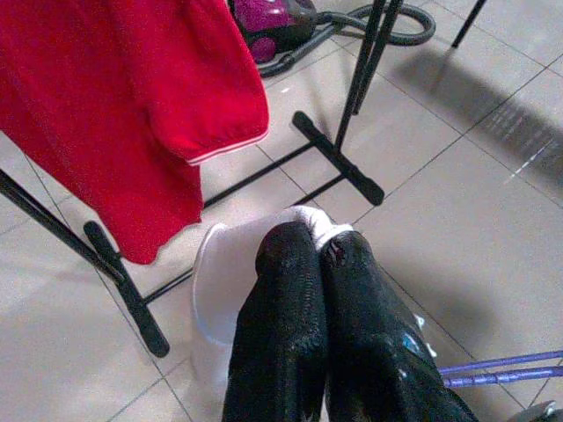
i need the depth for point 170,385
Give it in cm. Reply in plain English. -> Looking through the camera, point 170,385 is about 73.1 centimetres away.
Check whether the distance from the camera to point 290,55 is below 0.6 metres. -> No
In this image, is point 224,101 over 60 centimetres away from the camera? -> No
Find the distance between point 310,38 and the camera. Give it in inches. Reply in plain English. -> The distance between the lens and point 310,38 is 48.6 inches.
